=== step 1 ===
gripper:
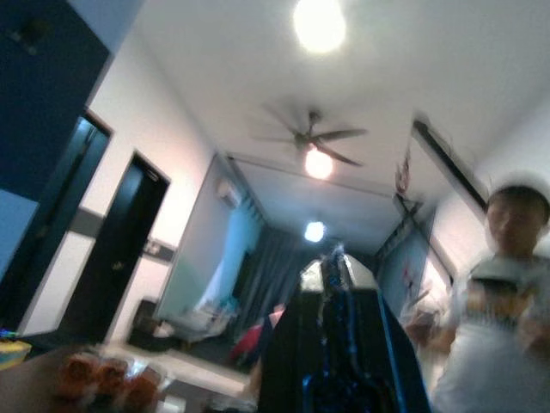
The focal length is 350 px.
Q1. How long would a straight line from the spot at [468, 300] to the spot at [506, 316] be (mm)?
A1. roughly 121 mm

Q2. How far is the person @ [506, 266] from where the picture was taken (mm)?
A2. The person @ [506, 266] sits about 1060 mm away.

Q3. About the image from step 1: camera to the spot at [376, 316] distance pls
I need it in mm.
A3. Approximately 74 mm.

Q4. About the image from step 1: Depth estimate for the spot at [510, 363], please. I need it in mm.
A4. About 942 mm.

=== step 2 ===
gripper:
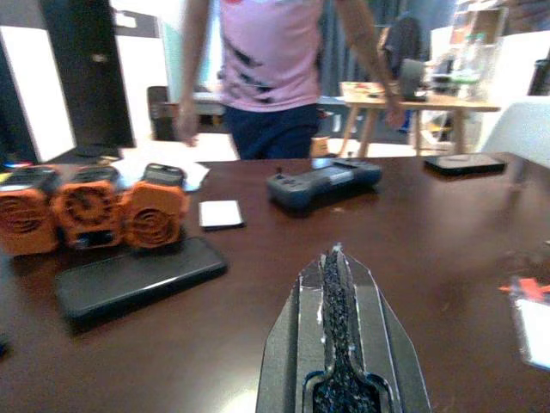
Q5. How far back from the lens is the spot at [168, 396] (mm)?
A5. 240 mm, roughly.

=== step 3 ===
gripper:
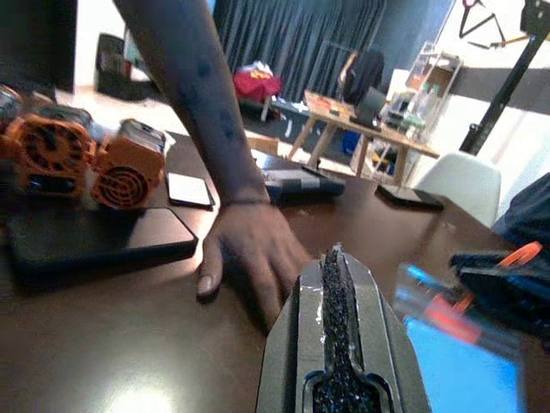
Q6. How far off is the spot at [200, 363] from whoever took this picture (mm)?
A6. 243 mm from the camera.

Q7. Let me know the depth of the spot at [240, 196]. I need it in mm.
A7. Looks like 350 mm.

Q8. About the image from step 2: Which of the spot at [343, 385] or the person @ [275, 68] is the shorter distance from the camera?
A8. That would be the spot at [343, 385].

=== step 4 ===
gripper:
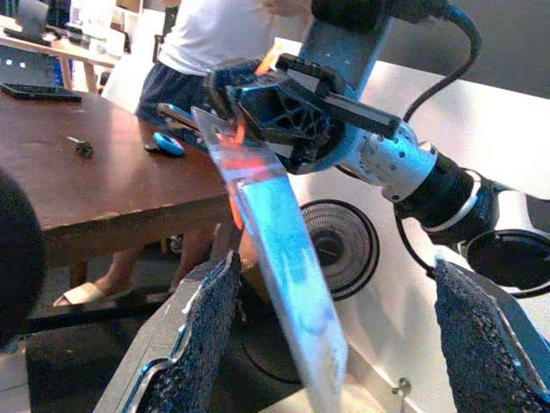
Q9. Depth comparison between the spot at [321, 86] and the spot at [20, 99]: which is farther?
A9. The spot at [20, 99] is further.

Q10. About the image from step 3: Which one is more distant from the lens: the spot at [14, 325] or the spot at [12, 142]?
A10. The spot at [12, 142] is further away.

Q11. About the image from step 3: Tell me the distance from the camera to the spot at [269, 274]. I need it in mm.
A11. The spot at [269, 274] sits about 309 mm away.

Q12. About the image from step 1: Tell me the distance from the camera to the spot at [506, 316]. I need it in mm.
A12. It's 993 mm away.

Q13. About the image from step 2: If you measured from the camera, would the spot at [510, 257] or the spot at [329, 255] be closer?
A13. Looks like the spot at [329, 255].

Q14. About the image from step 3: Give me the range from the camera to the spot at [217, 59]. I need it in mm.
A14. The depth is 323 mm.

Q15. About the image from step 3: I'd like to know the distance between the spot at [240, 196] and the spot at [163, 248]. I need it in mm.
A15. They're about 90 mm apart.

